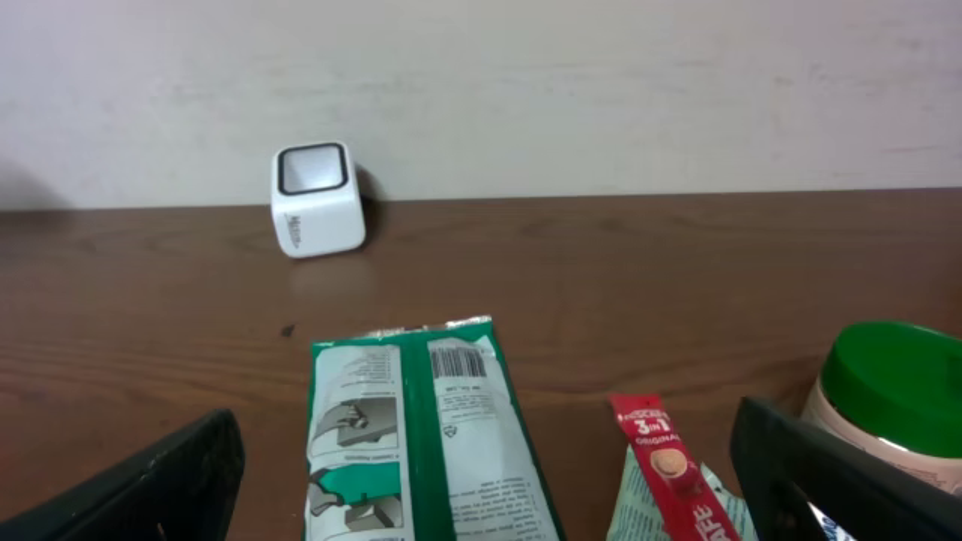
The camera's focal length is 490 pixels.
After mirroring the image left-to-right, would the white barcode scanner sit to the right or left of the red coffee sachet near [660, 466]? -> right
Which appears later when sweeping across the photo from right to left, the red coffee sachet near [660, 466] or the green-lidded jar? -> the red coffee sachet
In a depth map coloured red for near and blue for far, would the white barcode scanner be redder than the red coffee sachet near [660, 466]? -> no
Seen from the camera, is the motion right or left when the hand shifts sideways from where the green-lidded jar is to where the white barcode scanner is? -> left
Would the white barcode scanner take up more of the picture if it were relocated to the red coffee sachet near [660, 466]'s position? -> yes
